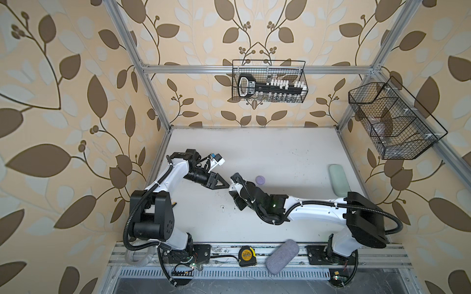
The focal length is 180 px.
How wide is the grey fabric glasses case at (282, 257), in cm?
6.7
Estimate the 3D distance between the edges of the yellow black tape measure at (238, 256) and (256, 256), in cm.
7.2
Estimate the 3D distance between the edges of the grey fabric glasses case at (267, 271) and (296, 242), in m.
0.16
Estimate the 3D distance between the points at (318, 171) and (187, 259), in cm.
76.5
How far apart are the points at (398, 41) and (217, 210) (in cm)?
113.0
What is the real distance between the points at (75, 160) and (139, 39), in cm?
60.7
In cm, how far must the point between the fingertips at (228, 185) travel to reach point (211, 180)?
9.7
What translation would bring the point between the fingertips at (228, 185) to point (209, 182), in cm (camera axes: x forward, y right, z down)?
-7.5, -6.7, -2.9
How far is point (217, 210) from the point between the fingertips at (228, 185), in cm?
18.4
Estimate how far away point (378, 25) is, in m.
0.79
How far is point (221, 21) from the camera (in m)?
0.78
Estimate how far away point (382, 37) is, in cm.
83.3
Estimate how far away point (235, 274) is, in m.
0.71
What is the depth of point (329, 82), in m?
1.01
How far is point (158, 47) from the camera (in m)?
0.87
